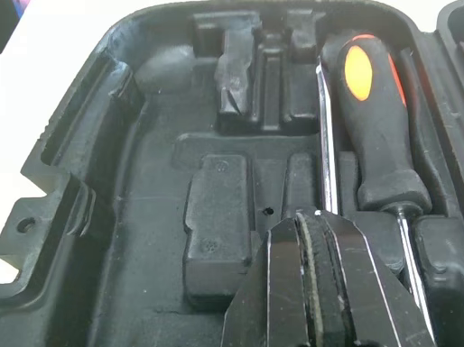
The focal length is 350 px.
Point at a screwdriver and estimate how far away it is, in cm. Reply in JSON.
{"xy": [374, 111], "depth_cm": 13.1}
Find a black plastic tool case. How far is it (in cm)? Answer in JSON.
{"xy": [175, 150], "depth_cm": 14.7}
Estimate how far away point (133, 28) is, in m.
0.166
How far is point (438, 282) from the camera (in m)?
0.100
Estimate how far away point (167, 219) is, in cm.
12.9
